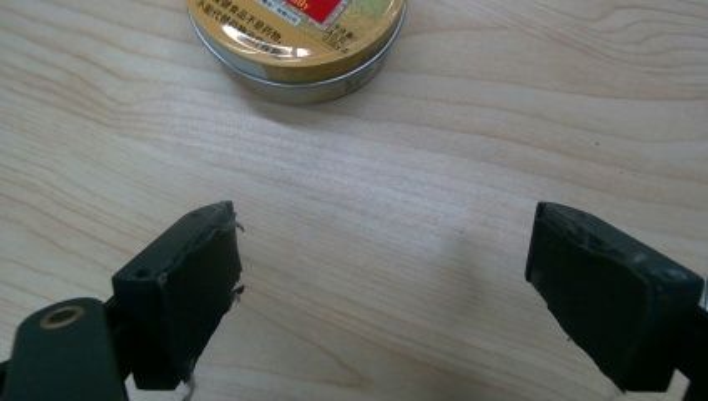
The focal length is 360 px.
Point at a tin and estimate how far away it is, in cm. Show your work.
Location: (298, 39)
Opposite edges: (209, 51), (386, 51)
Span in pixels = 386 - 209 = 177 px
Physical span ≈ 5.4 cm
Depth = focal length × physical span / span in pixels = 360 × 5.4 / 177 = 11.0 cm
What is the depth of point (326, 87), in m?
0.114
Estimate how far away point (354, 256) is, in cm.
11.5
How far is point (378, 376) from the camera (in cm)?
10.8
